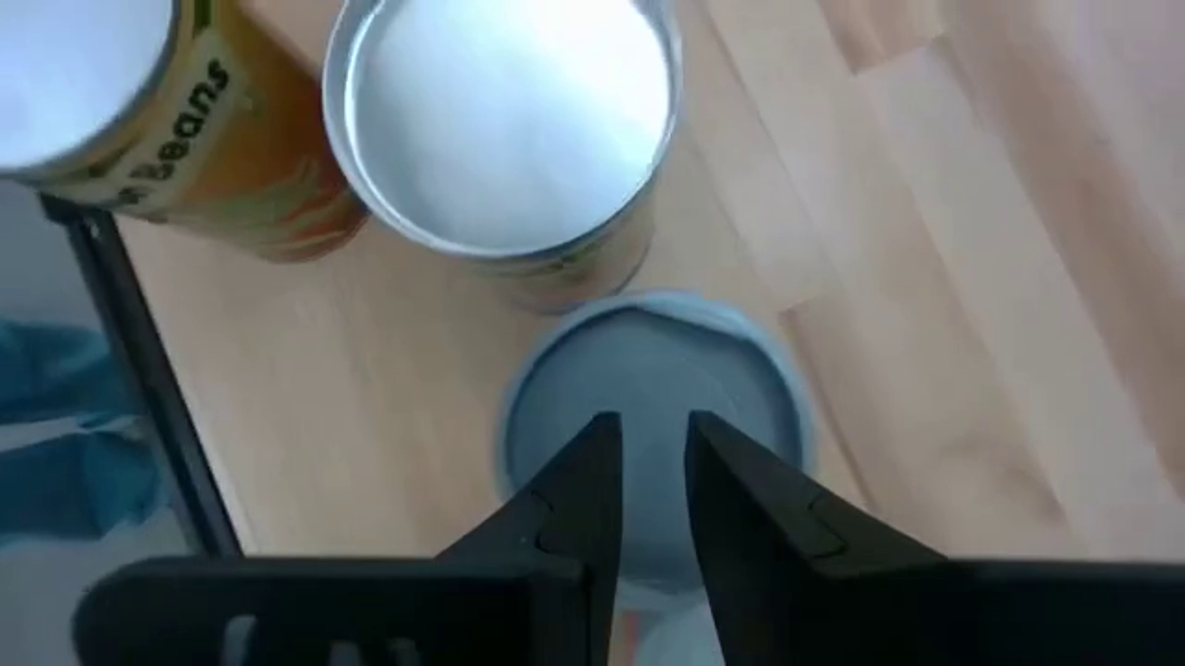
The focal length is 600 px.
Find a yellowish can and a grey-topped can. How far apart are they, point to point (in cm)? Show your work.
Yellowish can: pixel (162, 123), depth: about 12.7 cm
Grey-topped can: pixel (500, 100), depth: about 11.3 cm
Difference in the image plane: about 7.5 cm
Depth difference = 12.7 - 11.3 = 1.4 cm
Total distance = sqrt(difference in the image plane^2 + depth difference^2) = sqrt(7.5^2 + 1.4^2) = 7.6 cm
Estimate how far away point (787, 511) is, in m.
0.068
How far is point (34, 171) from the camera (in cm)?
12.0
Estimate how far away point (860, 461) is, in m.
0.243
